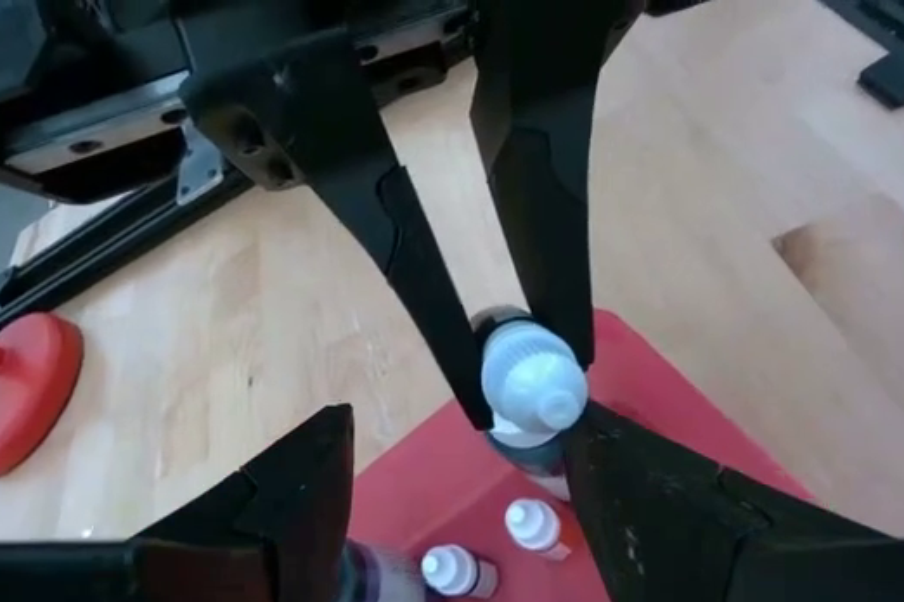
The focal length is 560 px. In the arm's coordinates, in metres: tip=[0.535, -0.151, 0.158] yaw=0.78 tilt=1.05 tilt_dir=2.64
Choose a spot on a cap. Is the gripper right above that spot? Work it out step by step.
Cap: at (537, 384)
Where the gripper would land: (453, 414)
Offset right in the image ≈ 0.020 m
Offset up in the image ≈ -0.006 m (measured in the arm's xy plane; from this camera angle, the point appears above the landing spot)
Image right, in the arm's axes = (cos(yaw), sin(yaw)) = (cos(0.78), sin(0.78)) = (0.711, 0.703)
Image up, in the arm's axes = (-sin(yaw), cos(yaw)) = (-0.703, 0.711)
Move = offset right * image right + offset up * image up = 0.020 * (0.711, 0.703) + (-0.006) * (-0.703, 0.711) = (0.018, 0.010) m
New position = tip + move = (0.535, -0.151) + (0.018, 0.010) = (0.553, -0.141) m
Distance to move = sqrt(0.018^2 + 0.010^2) = 0.021 m
Lined up (within 0.02 m)? 0.021 >= 0.02, so no
